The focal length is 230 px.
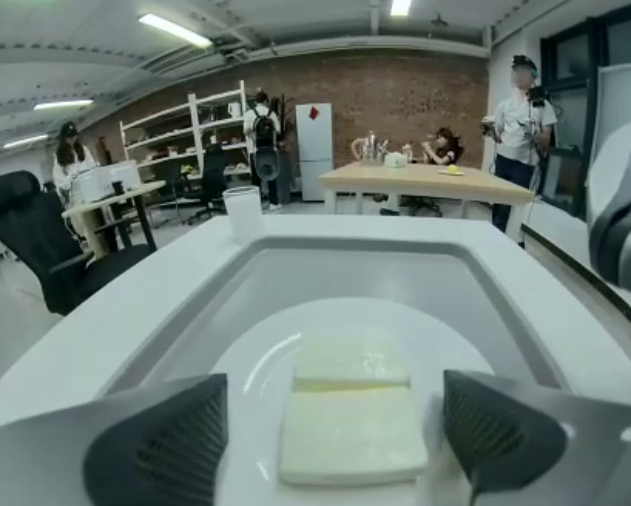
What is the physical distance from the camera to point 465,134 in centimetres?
303.0

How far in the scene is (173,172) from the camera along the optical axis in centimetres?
303.6

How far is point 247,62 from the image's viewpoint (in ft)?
10.47

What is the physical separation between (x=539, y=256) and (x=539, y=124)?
126.5 cm

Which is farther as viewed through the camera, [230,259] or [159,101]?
[159,101]

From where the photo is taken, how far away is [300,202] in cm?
349.1

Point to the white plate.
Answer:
[252,387]

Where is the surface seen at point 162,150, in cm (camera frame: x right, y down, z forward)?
(-290.0, -194.4, 388.6)

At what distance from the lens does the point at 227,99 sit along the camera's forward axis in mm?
3193

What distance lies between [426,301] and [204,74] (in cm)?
503.9

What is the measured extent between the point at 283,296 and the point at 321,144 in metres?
3.34

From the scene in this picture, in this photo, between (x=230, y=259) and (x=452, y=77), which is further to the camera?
(x=452, y=77)

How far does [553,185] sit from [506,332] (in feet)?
11.44

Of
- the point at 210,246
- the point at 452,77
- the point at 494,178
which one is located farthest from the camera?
the point at 452,77

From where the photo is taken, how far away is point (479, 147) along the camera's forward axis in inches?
119.57

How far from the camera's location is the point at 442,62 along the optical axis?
2.68m

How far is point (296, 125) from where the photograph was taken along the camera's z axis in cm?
323.6

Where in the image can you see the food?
[354,412]

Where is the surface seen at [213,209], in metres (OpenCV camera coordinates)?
(-1.551, -0.674, 3.430)
